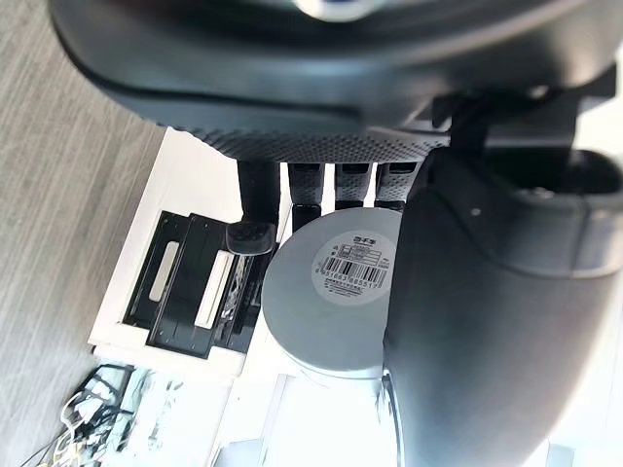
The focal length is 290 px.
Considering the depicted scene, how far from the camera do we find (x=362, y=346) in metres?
0.090

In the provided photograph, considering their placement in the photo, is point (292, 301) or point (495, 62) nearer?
point (495, 62)

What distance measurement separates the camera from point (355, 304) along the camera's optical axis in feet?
0.324

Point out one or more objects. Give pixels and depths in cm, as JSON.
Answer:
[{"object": "barcode sticker", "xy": [352, 268], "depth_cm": 10.6}]

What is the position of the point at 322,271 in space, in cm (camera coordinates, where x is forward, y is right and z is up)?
(10.9, -0.1, -1.0)

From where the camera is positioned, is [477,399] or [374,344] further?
[374,344]

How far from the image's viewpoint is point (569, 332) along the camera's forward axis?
44mm

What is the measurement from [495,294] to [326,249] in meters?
0.075

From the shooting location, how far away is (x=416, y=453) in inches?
2.57

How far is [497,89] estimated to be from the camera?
43 mm

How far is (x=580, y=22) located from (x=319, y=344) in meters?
0.092

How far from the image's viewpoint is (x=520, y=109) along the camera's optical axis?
1.65 inches

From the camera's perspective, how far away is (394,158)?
89 mm

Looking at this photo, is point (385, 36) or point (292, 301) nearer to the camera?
point (385, 36)

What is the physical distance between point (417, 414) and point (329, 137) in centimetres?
6.9

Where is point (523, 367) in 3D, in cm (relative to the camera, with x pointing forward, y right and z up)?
(4.7, 3.2, -2.0)

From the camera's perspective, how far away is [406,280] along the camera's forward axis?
58 millimetres

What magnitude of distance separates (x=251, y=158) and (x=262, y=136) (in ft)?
0.074
